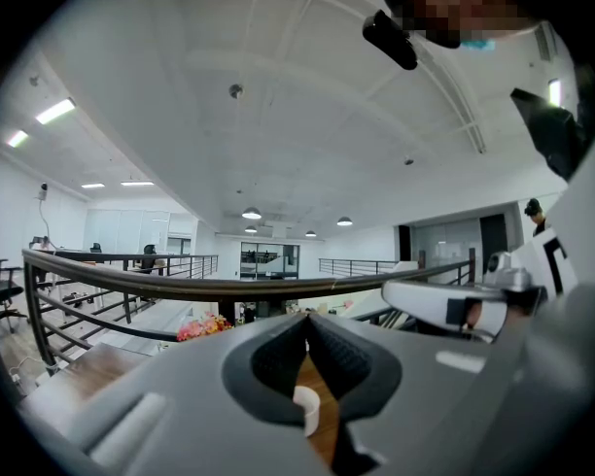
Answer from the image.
Let me know the depth of the spot at pixel column 212, row 322. Answer in a sentence.
Answer:
The spot at pixel column 212, row 322 is at a depth of 0.35 metres.
distance from camera to the spot at pixel column 395, row 247? Answer in a sentence.
Answer:
From the viewpoint of this photo, the spot at pixel column 395, row 247 is 4.23 metres away.
Estimate, in the real 3D scene, the distance from the spot at pixel column 395, row 247 to the spot at pixel column 231, row 225. Answer in a sentence.
Answer:
The distance of the spot at pixel column 395, row 247 from the spot at pixel column 231, row 225 is about 6.76 metres.
